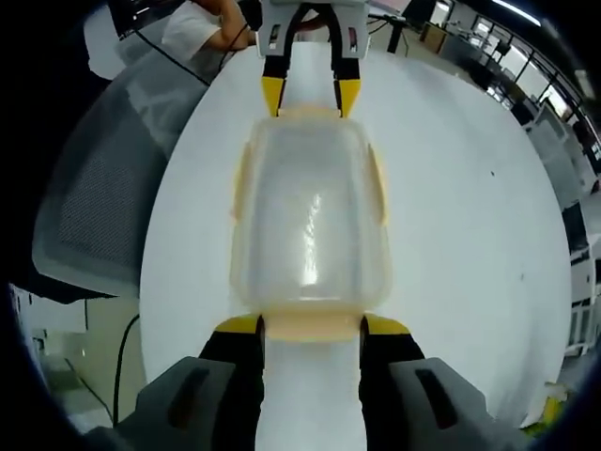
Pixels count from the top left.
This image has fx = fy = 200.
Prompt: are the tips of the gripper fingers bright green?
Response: no, the fingertips are yellow.

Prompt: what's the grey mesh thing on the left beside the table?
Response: looks like an office chair

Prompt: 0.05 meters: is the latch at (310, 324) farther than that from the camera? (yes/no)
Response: Yes

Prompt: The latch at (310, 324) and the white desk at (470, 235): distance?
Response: Best guess: 0.254 meters.

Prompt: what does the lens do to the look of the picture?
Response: fisheye distortion with dark corners

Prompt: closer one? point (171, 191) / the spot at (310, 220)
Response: The spot at (310, 220) is nearer the lens.

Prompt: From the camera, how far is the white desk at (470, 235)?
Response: Somewhere near 0.214 meters.

